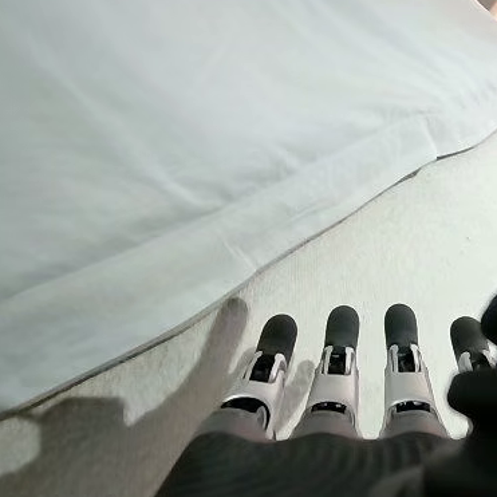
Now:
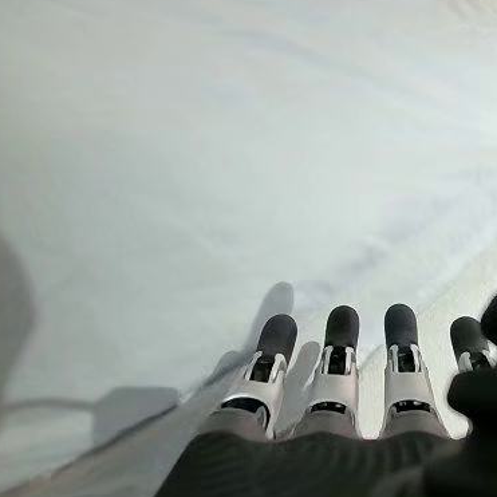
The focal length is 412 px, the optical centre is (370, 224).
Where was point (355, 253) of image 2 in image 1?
[244, 170]
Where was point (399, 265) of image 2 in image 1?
[292, 184]
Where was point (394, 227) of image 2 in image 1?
[289, 149]
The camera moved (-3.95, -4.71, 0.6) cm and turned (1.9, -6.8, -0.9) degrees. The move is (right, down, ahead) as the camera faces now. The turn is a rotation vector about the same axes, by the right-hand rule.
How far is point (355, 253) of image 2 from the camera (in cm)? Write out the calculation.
Match in image 1: (244, 170)
Lens distortion: small
With the camera's turn undone = (244, 170) rotated by (-1.9, 6.8, 0.9) degrees = (297, 184)
Disparity in y = 184 − 253 = -69 px
Pixels from centre = 184 − 224 = -40 px
Depth = (focal length × move down − pixels from centre × move ahead) ÷ disparity = (412 × (-4.71) − (-40) × 0.6) ÷ (-69) = (-1940.52 − (-24)) ÷ (-69) = -1916.52 ÷ (-69) = 27.8 cm
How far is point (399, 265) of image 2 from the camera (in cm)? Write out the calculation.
Match in image 1: (292, 184)
Lens distortion: small
With the camera's turn undone = (292, 184) rotated by (-1.9, 6.8, 0.9) degrees = (342, 197)
Disparity in y = 197 − 265 = -68 px
Pixels from centre = 197 − 224 = -27 px
Depth = (focal length × move down − pixels from centre × move ahead) ÷ disparity = (412 × (-4.71) − (-27) × 0.6) ÷ (-68) = (-1940.52 − (-16.2)) ÷ (-68) = -1924.32 ÷ (-68) = 28.3 cm
